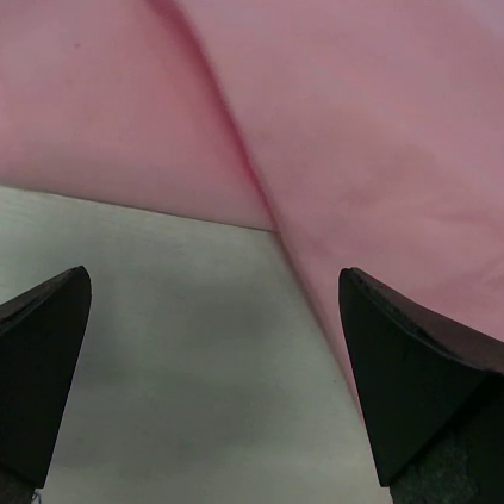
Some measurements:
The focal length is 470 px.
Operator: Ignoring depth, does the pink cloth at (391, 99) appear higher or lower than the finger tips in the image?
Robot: Higher.
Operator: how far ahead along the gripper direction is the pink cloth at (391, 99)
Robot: About 104 millimetres.
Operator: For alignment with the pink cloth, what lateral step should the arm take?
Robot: Right 79 millimetres.
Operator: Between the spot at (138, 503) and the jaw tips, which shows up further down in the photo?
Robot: The spot at (138, 503).
